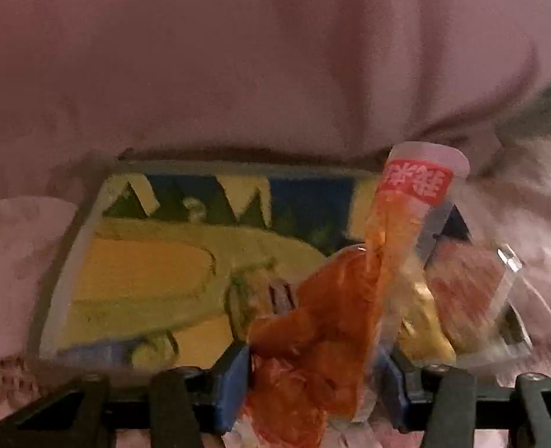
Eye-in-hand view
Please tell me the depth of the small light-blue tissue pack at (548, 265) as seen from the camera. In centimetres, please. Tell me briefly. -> I can't spot any small light-blue tissue pack.
Does the photo show a shallow box? -> yep
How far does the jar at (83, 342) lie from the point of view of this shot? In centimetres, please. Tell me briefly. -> I can't find the jar in this picture.
Point to an orange snack packet, then give the depth in centimetres. -> (325, 326), 13.7 cm
Is the separation between the big pink quilt at (190, 2) and the camera under 110 cm? -> yep
